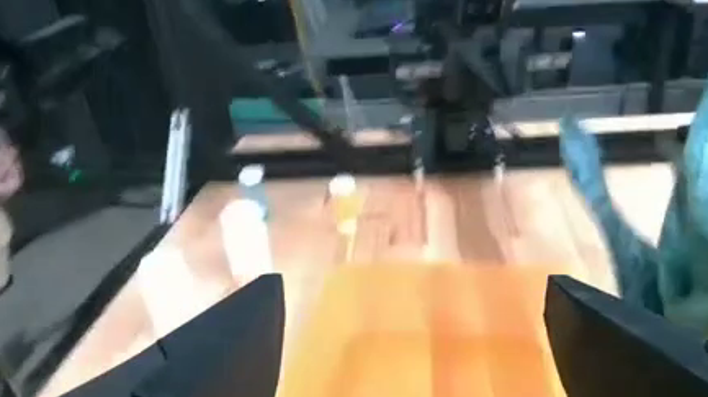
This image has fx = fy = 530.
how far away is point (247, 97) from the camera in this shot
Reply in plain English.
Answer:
80.0 cm, roughly.
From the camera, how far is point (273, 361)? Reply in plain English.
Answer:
About 9.6 cm from the camera.
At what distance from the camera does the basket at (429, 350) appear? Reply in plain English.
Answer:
Maybe 43.3 cm.
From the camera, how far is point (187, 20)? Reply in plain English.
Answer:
Approximately 69.1 cm.
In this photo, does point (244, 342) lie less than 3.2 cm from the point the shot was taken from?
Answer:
no
